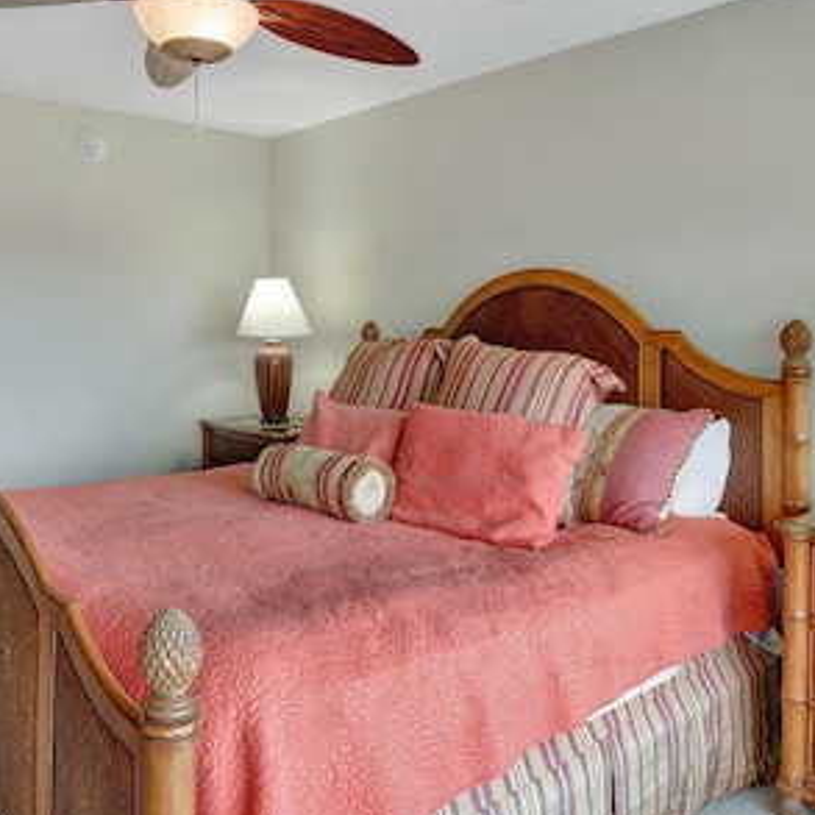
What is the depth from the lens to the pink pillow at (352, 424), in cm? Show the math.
Edges: (307, 417), (399, 439)
True size across the view ≈ 32.9 cm
Size in the image = √((399 − 307)² + (439 − 417)²) = 95 px
Focal length ≈ 840 px
Distance from the camera = focal length × true size / size in the image = 840 × 32.9 / 95 = 290.9 cm
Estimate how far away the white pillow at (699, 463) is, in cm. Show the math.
Edges: (716, 418), (691, 518)
True size across the view ≈ 32.9 cm
Size in the image = √((716 − 691)² + (518 − 418)²) = 103 px
Distance from the camera = focal length × true size / size in the image = 840 × 32.9 / 103 = 268.3 cm
